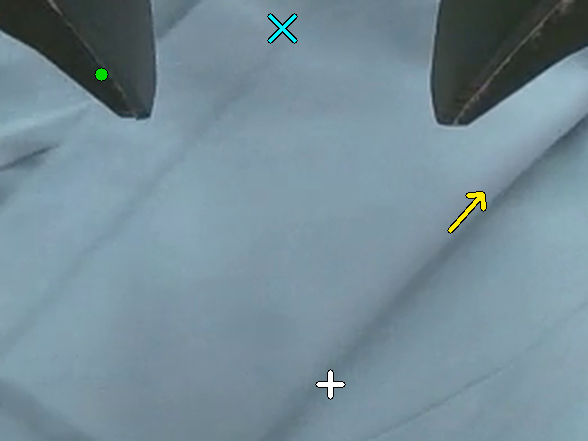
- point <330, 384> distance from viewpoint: 250 mm.
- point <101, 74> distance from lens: 116 mm.
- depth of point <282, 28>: 266 mm.
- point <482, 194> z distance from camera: 266 mm.
